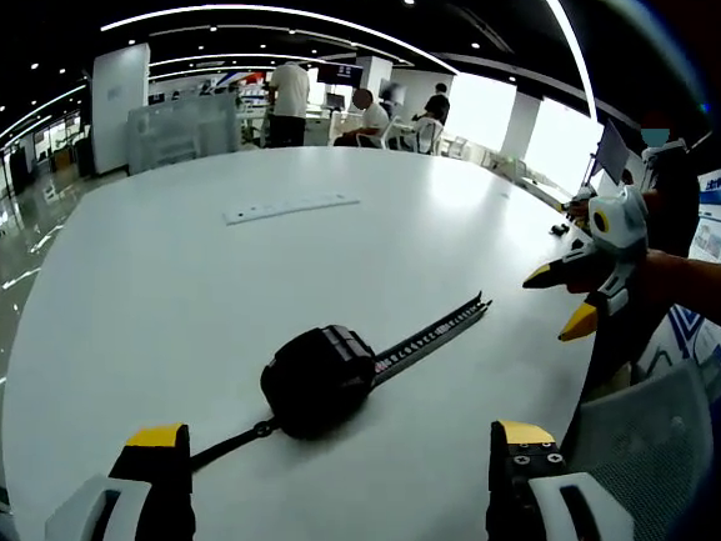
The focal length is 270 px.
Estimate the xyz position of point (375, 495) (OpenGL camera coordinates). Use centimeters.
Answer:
(1.3, -16.8, -14.8)

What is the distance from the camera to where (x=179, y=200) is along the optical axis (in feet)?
1.55

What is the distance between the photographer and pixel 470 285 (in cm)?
39.9

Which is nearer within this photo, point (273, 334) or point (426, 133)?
point (273, 334)

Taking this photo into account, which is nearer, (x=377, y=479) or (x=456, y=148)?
(x=377, y=479)

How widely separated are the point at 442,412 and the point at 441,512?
0.10 m

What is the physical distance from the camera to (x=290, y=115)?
2.47m

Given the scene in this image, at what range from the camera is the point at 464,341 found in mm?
298

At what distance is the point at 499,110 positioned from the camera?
14.151 ft

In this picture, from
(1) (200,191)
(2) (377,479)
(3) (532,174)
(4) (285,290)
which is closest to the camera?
(2) (377,479)

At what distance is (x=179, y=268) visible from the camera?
1.007ft

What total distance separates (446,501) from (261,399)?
182 millimetres

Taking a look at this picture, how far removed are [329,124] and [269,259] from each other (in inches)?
153.29

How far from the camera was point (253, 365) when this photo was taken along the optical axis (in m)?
0.22

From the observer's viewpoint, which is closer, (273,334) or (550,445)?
(550,445)

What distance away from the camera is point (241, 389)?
200 millimetres

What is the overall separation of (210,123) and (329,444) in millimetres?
1149

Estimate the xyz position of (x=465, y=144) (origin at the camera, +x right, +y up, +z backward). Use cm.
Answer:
(224.6, 275.6, -496.4)

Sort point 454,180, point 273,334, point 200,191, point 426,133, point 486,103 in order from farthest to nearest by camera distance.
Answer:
point 486,103 → point 426,133 → point 454,180 → point 200,191 → point 273,334

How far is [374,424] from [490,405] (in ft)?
0.42

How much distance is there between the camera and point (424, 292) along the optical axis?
0.36 meters

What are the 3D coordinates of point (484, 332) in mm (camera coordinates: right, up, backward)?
(163, -79, -316)

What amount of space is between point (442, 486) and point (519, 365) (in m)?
0.19
